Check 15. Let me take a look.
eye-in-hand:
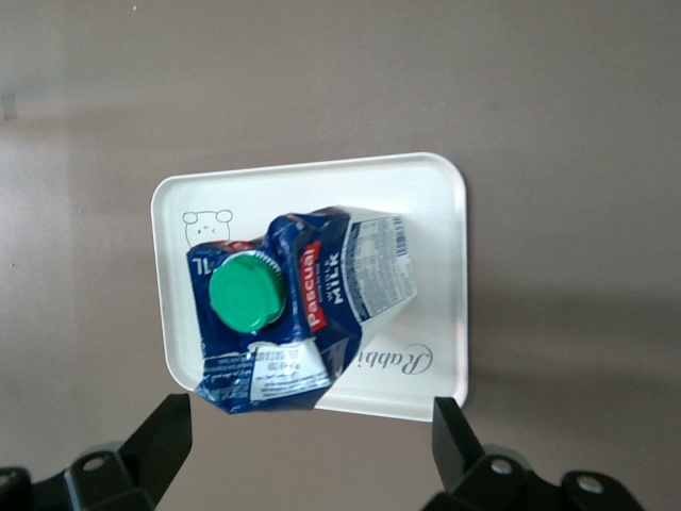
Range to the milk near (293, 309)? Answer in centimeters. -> 16.4 centimetres
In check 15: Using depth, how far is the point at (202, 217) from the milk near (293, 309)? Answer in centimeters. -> 27.6 centimetres
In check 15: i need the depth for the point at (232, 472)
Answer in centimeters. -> 43.1 centimetres
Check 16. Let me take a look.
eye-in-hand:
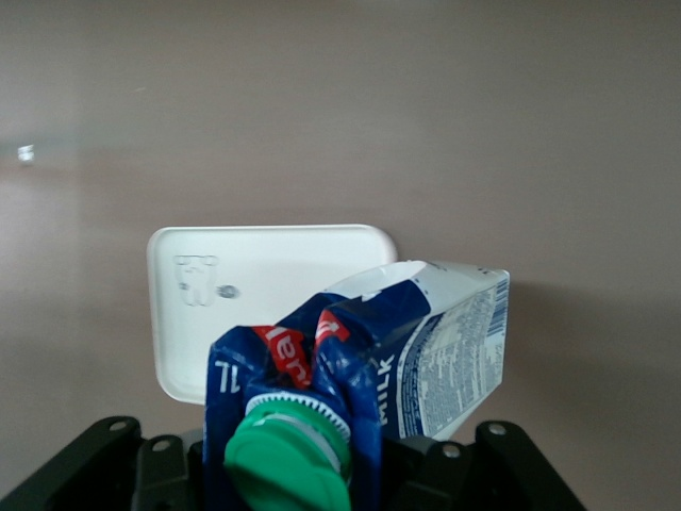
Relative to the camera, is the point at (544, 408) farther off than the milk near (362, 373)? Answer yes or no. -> Yes
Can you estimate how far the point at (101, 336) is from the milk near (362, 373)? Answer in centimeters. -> 57.8 centimetres
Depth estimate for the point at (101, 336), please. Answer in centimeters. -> 56.6 centimetres
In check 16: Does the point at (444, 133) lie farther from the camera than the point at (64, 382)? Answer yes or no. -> No
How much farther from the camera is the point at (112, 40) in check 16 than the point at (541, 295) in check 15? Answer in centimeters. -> 20.5 centimetres
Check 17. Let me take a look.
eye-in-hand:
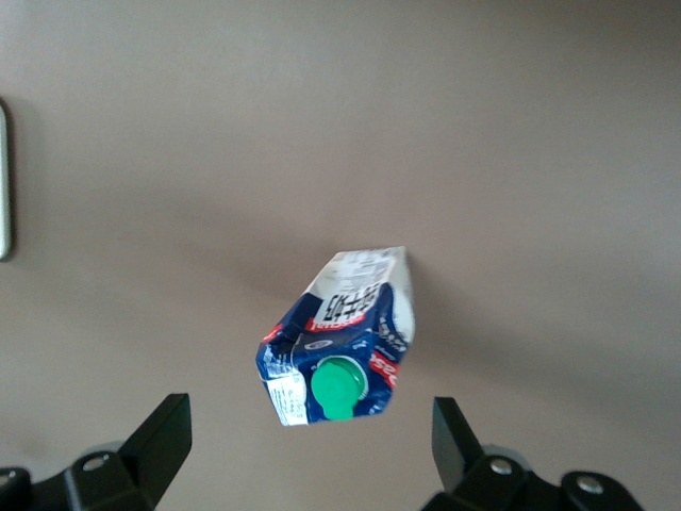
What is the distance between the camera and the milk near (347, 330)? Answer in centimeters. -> 26.6 centimetres
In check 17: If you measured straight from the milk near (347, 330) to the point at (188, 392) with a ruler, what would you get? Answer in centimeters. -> 34.9 centimetres
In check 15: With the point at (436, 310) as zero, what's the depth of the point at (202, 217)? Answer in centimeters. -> 7.1 centimetres
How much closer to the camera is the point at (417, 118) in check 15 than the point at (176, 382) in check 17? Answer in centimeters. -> 19.6 centimetres
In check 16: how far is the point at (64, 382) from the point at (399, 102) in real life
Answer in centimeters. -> 60.2 centimetres
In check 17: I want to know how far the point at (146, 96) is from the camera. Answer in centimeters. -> 44.3 centimetres
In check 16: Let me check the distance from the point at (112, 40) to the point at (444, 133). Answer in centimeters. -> 43.5 centimetres
